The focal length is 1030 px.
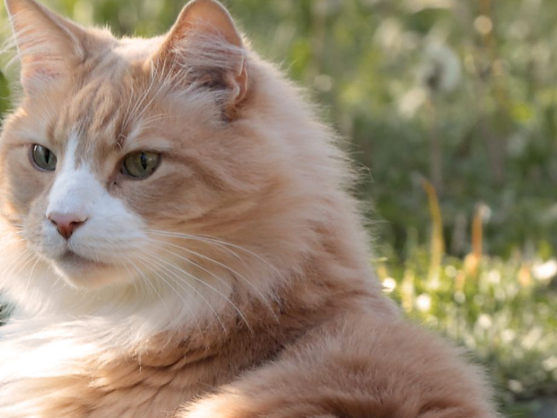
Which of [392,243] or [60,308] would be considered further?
[392,243]

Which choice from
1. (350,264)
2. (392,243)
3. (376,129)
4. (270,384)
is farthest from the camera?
(376,129)

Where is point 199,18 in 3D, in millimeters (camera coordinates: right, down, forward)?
(-144, -348, 1878)

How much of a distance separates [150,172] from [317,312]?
1.32 feet

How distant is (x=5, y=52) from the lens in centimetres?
233

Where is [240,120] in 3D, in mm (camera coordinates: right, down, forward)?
(-72, -167, 1951)

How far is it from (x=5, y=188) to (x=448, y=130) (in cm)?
410

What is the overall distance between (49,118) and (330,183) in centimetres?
57

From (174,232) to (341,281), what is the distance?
34cm

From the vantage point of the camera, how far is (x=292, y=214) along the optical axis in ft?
6.35

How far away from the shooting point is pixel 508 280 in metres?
3.54

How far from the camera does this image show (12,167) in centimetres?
201

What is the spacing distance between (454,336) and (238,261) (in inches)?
50.0

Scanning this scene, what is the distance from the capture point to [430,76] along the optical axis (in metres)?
4.39

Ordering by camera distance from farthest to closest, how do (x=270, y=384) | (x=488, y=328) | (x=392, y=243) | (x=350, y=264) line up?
(x=392, y=243) → (x=488, y=328) → (x=350, y=264) → (x=270, y=384)

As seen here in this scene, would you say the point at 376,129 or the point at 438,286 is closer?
the point at 438,286

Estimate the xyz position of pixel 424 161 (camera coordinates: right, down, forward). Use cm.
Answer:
(74, -24, 530)

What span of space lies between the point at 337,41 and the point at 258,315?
4.39 meters

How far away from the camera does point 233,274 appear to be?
1902 mm

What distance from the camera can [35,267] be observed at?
1983 mm

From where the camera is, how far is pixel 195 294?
6.18ft

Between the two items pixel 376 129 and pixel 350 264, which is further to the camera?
pixel 376 129

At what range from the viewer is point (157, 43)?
2.12 m
